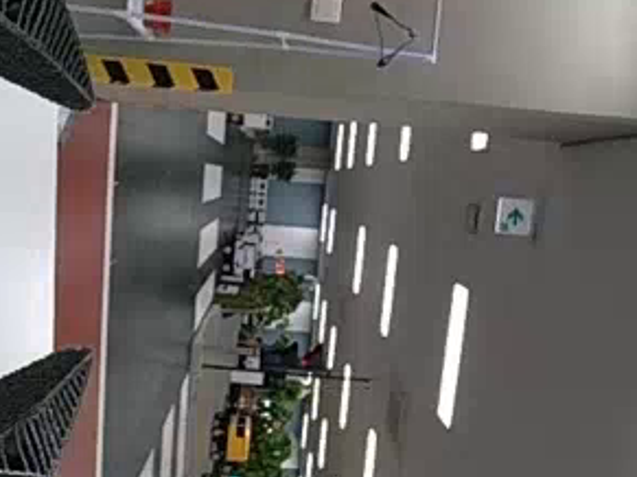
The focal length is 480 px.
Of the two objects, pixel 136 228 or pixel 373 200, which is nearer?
pixel 136 228

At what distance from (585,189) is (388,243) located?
14.217 ft

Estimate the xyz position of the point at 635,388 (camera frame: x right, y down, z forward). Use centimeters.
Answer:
(140.8, 66.9, 223.4)

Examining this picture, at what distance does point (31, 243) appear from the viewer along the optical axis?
412 millimetres

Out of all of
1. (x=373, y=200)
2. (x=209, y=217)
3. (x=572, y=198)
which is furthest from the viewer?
(x=373, y=200)

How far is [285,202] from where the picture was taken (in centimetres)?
1151.4

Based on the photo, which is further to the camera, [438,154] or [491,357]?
[438,154]

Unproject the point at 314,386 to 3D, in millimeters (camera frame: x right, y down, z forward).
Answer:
(-145, 3816, 12361)

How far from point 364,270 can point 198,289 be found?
3.121m

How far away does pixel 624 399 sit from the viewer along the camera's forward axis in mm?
2295

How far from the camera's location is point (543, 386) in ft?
9.542

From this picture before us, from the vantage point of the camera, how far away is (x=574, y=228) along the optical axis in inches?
108.04

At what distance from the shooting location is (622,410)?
2.300 m

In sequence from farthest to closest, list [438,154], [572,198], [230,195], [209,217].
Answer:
[230,195] > [209,217] > [438,154] > [572,198]

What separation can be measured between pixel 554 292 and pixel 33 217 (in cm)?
298.0

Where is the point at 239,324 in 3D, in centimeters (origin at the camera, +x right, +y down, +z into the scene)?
(-168.3, 182.3, 995.7)

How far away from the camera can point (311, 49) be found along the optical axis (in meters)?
1.826

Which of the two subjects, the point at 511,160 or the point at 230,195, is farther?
the point at 230,195

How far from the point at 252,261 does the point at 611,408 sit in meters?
7.759

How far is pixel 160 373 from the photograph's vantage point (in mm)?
4708

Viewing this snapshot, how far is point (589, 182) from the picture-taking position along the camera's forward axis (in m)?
2.647

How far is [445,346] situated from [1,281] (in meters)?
4.434

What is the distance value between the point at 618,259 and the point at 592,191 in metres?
0.413
